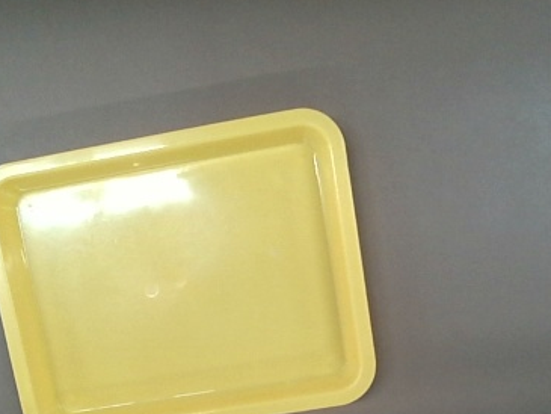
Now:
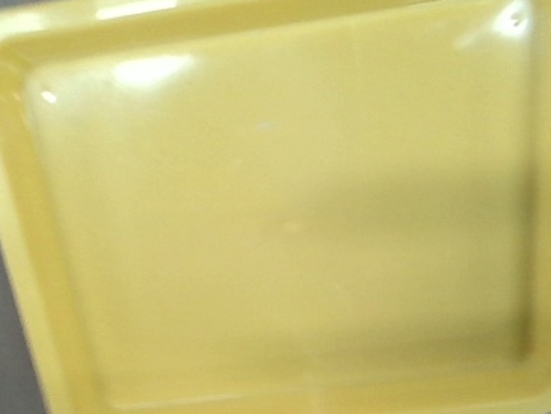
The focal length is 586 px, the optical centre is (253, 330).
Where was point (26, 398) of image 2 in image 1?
[9, 407]
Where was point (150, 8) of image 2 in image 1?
[89, 161]
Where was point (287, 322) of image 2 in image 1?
[181, 348]
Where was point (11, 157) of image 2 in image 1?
[7, 246]
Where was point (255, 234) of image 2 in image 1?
[158, 291]
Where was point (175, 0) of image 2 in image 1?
[103, 157]
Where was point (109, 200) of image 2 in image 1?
[67, 271]
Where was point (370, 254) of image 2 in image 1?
[231, 301]
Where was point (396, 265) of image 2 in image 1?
[248, 308]
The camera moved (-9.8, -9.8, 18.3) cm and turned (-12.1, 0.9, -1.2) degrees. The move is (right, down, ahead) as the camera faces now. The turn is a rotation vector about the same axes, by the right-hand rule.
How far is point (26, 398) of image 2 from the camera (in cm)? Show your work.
Match in image 1: (9, 407)
Lens distortion: small
With the camera's turn undone = (9, 407) rotated by (12.1, -0.9, 1.2) degrees = (-1, 278)
Parallax in y = 278 - 398 = -120 px
Pixels from centre = 278 - 330 = -52 px
Depth = (focal length * move down - pixels from centre * move ahead) / parallax = (586 * (-9.8) - (-52) * 18.3) / (-120) = (-5742.8 - (-951.6)) / (-120) = -4791.2 / (-120) = 39.9 cm
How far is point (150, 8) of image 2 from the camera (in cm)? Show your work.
Match in image 1: (89, 161)
Lens distortion: small
With the camera's turn undone = (89, 161) rotated by (12.1, -0.9, 1.2) degrees = (69, 11)
Parallax in x = 69 - 150 = -81 px
Pixels from centre = 69 - 253 = -184 px
Depth = (focal length * move right - pixels from centre * move ahead) / parallax = (586 * (-9.8) - (-184) * 18.3) / (-81) = (-5742.8 - (-3367.2)) / (-81) = -2375.6 / (-81) = 29.3 cm
